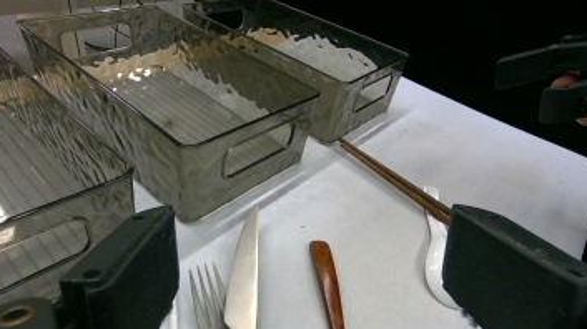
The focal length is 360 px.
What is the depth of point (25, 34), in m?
0.338
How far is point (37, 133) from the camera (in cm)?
32.6
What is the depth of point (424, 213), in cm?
34.9
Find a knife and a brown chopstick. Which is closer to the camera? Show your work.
Knife: pixel (241, 289), depth ≈ 23.7 cm
Brown chopstick: pixel (438, 210), depth ≈ 34.1 cm
Depths: 23.7 < 34.1
Closer to the camera: knife
